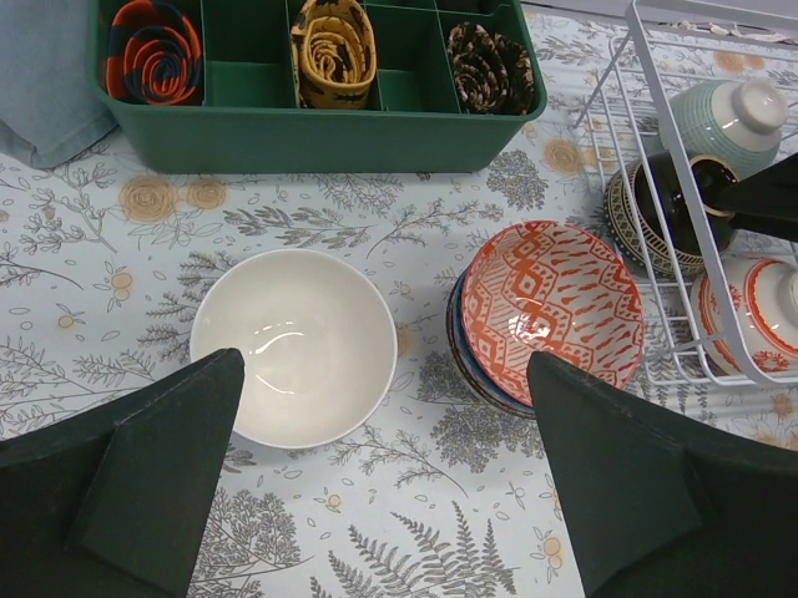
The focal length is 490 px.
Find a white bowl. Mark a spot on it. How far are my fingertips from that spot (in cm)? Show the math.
Where the fingertips would meet: pixel (384, 362), depth ≈ 14.9 cm
White bowl: pixel (308, 323), depth ≈ 33.4 cm
Forward = object depth - fingertip depth = 33.4 - 14.9 = 18.5 cm
Right of the fingertips ≈ -5.4 cm
Down from the fingertips ≈ -0.5 cm
Total distance = √(forward² + right² + down²) = √(18.5² + (-5.4)² + (-0.5)²) = 19.3 cm
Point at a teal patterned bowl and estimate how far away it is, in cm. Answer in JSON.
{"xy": [730, 121], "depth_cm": 41.3}
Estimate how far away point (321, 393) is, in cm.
32.0
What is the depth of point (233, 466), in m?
0.310
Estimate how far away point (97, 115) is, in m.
0.347
